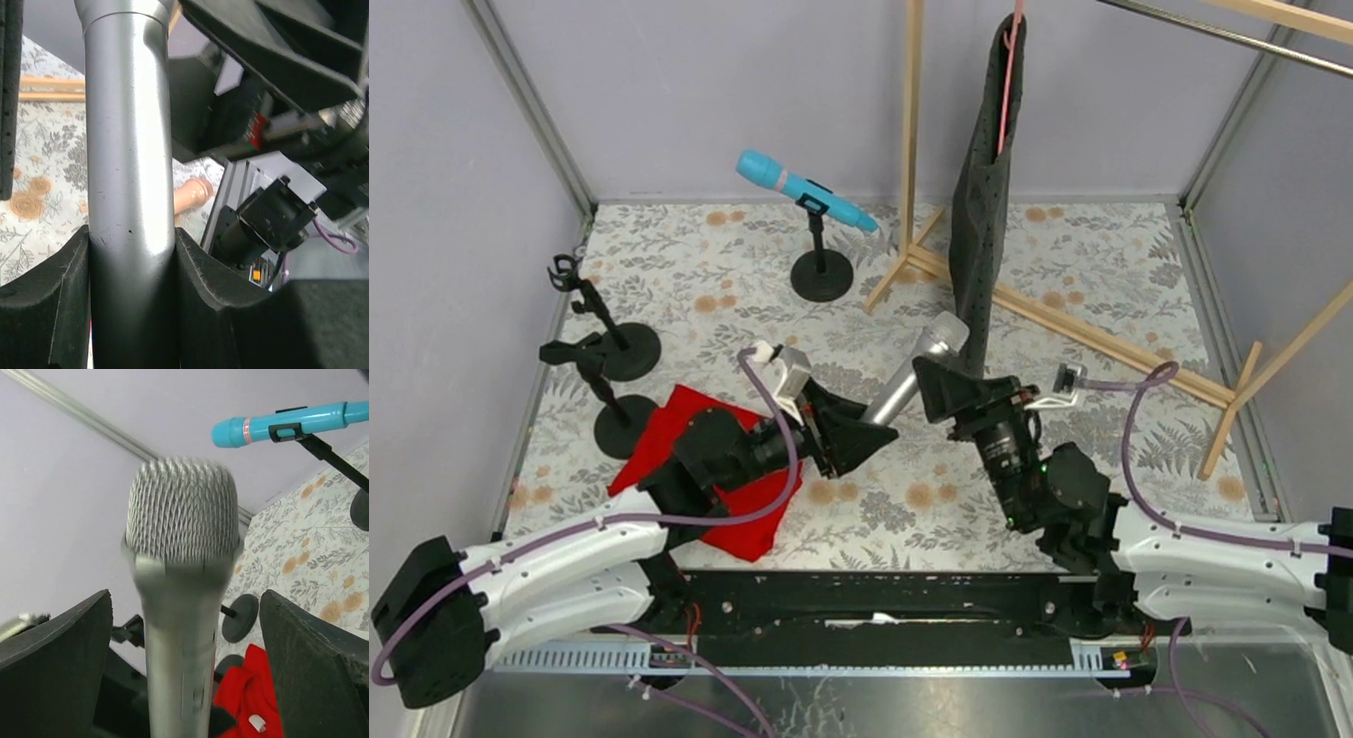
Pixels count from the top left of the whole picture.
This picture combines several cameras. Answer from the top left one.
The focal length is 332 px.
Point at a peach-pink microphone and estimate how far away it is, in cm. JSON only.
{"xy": [193, 194], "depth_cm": 53.1}
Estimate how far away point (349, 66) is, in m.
0.127
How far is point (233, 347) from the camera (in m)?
0.054
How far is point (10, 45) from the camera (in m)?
0.244
